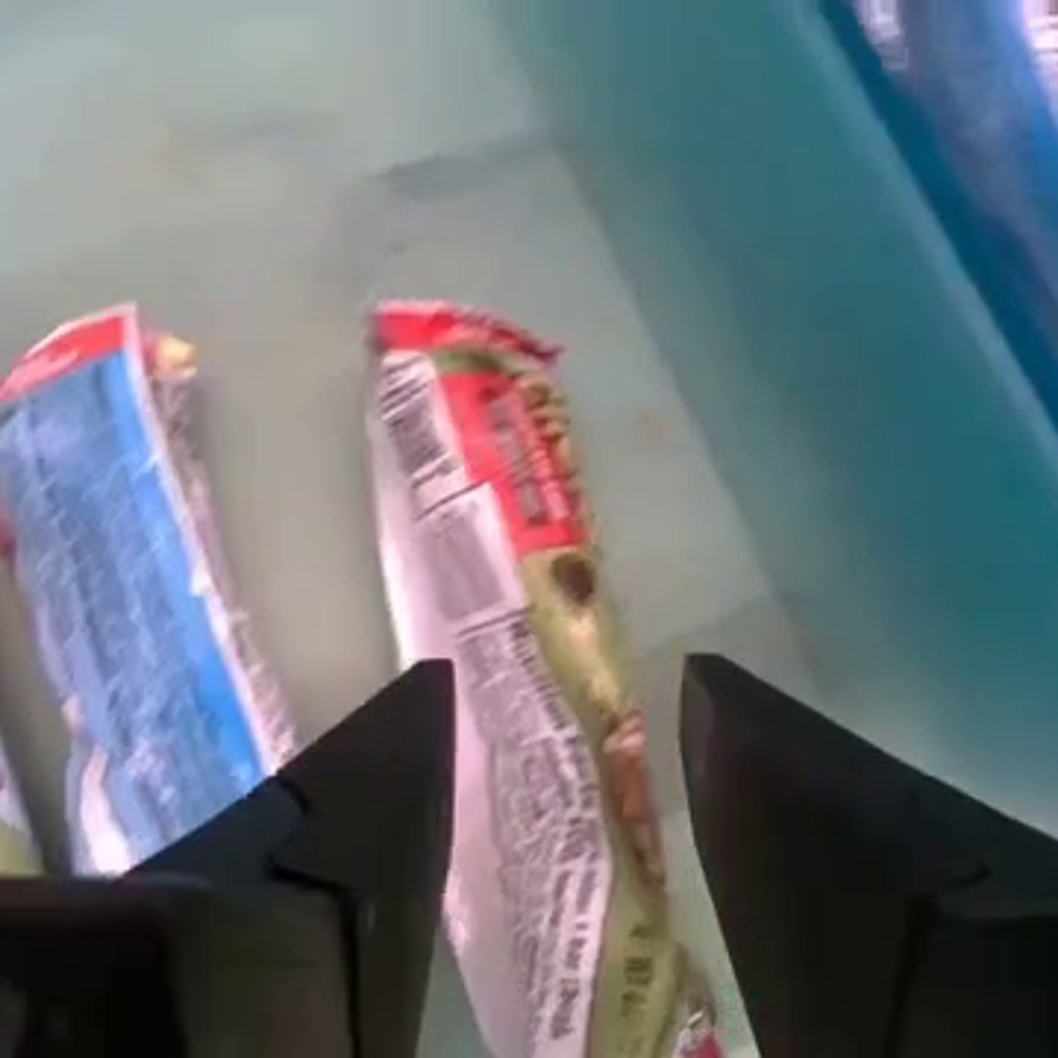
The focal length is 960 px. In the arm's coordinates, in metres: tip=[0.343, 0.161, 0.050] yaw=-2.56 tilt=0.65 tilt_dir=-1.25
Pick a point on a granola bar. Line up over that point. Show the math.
Granola bar: at (512, 630)
Going straight down, the gripper lands at: (540, 719)
Error right in the picture ≈ -0.003 m
Error up in the picture ≈ 0.012 m
Picture right, in the arm's axes = (cos(yaw), sin(yaw)) = (cos(-2.56), sin(-2.56)) = (-0.836, -0.549)
Picture up, in the arm's axes = (-sin(yaw), cos(yaw)) = (0.549, -0.836)
Move = error right × picture right + error up × picture up = -0.003 × (-0.836, -0.549) + 0.012 × (0.549, -0.836) = (0.009, -0.008) m
Goal = tip + move = (0.343, 0.161) + (0.009, -0.008) = (0.352, 0.153) m
Length of the move = √(0.009² + (-0.008)²) = 0.012 m
Lined up already (within 0.02 m)? 0.012 < 0.02, so yes
